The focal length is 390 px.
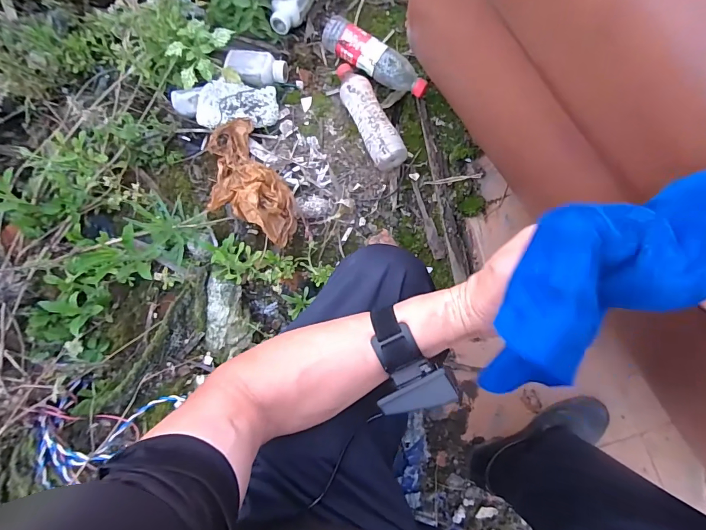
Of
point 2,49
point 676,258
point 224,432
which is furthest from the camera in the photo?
point 2,49

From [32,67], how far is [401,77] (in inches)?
27.99

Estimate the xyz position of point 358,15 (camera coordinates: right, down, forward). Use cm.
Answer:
(1.1, -52.9, 82.0)

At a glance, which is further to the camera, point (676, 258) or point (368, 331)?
point (368, 331)

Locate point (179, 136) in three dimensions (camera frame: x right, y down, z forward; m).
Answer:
(-0.372, -0.275, 0.829)

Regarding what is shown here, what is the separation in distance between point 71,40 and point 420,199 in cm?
76.1

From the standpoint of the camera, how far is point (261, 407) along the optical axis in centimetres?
32.1

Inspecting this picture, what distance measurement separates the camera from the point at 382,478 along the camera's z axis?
0.435 meters

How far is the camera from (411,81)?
77.1 centimetres

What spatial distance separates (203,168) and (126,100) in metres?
0.219

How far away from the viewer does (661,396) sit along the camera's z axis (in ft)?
1.916

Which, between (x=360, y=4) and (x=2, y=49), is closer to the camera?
(x=2, y=49)

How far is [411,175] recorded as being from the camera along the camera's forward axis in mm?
784

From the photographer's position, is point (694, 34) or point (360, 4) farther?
point (360, 4)

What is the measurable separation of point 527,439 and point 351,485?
40.7 centimetres

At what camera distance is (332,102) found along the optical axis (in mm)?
816

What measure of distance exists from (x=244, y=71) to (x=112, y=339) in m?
0.585

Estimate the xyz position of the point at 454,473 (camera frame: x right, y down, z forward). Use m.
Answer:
(0.197, 0.402, 0.746)

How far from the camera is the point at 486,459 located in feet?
2.233

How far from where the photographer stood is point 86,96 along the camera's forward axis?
79.9 centimetres

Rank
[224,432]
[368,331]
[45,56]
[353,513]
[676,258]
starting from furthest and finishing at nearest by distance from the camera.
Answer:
[45,56] → [353,513] → [368,331] → [224,432] → [676,258]

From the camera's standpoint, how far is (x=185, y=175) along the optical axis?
78.5 cm

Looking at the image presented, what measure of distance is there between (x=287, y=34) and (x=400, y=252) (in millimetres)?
633
